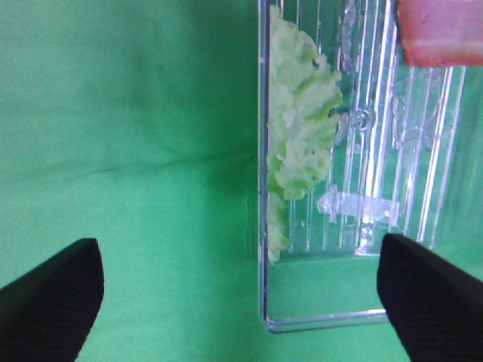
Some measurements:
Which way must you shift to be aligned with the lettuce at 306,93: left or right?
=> right
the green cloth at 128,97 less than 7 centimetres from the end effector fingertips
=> no
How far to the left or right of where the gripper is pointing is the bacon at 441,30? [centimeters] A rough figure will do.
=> right: 11 centimetres
